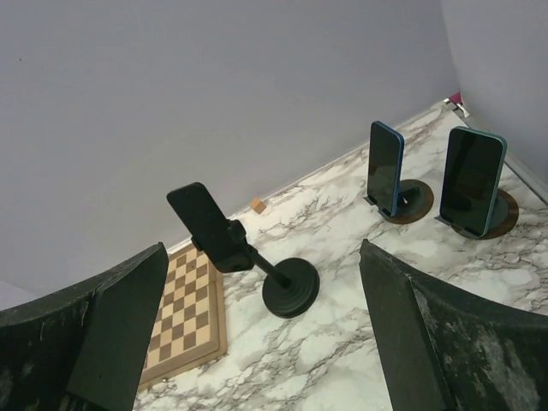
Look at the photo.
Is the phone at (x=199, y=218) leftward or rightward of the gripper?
The phone at (x=199, y=218)? left.
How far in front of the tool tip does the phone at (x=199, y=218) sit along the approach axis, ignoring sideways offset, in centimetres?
About 19.7 cm along the axis.
